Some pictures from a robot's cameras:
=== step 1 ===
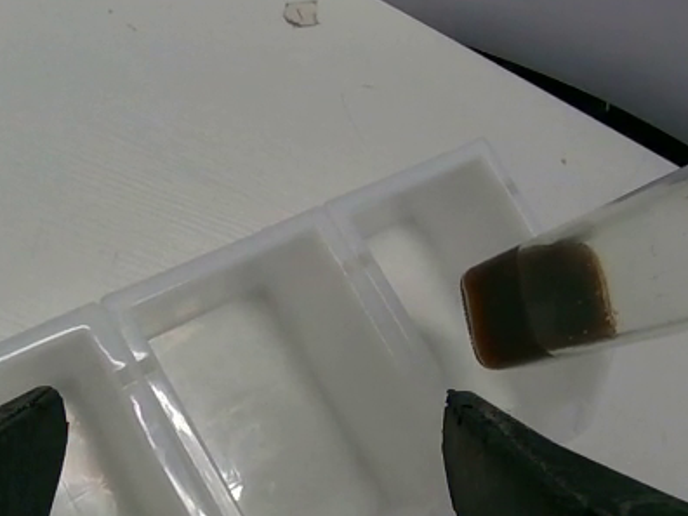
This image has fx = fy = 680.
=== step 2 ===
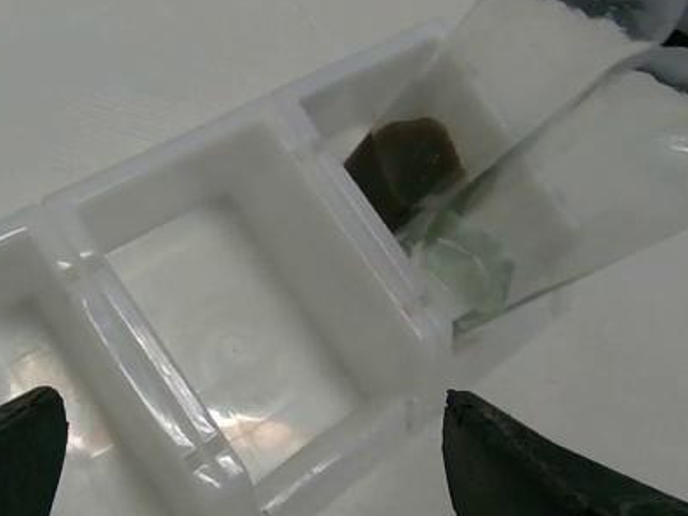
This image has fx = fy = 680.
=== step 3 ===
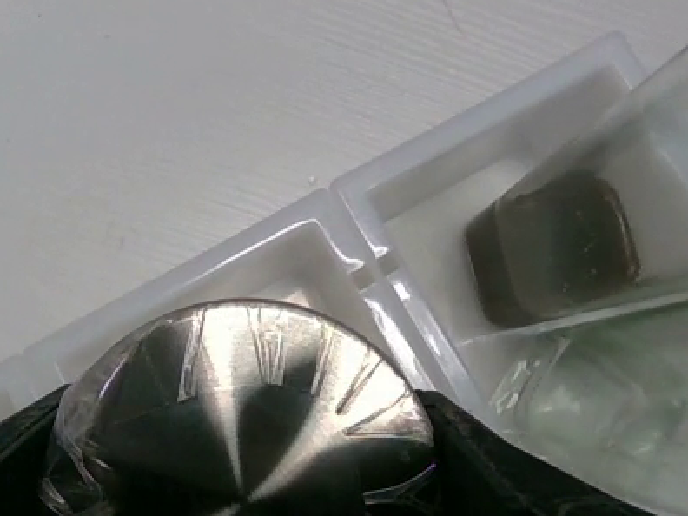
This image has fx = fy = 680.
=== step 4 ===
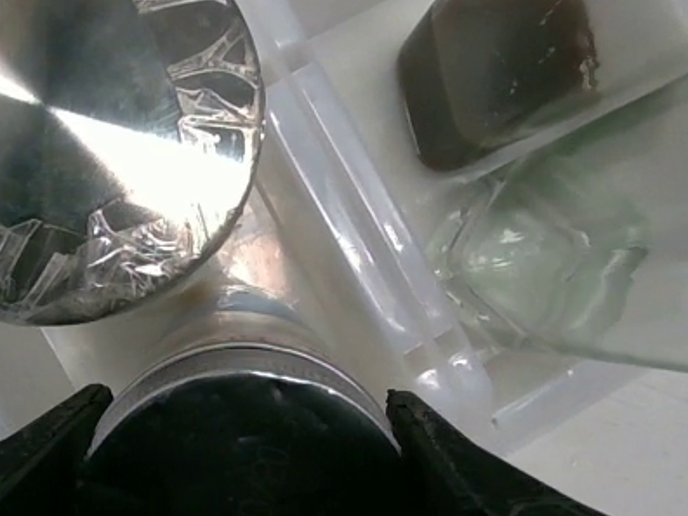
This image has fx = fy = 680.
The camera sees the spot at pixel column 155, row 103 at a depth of 4.2 inches.
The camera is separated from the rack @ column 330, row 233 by 7.4 inches.
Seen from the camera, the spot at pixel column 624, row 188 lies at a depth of 10.4 inches.
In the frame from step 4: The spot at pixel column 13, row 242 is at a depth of 4.0 inches.
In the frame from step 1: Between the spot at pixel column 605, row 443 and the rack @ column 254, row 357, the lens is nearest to the rack @ column 254, row 357.
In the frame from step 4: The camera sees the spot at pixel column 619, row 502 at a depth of 11.0 inches.
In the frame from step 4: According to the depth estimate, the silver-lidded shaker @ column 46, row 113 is 4.0 inches from the camera.
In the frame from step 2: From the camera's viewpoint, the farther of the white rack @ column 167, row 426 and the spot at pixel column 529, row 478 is the white rack @ column 167, row 426.
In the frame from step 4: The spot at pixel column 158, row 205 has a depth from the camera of 4.1 inches.
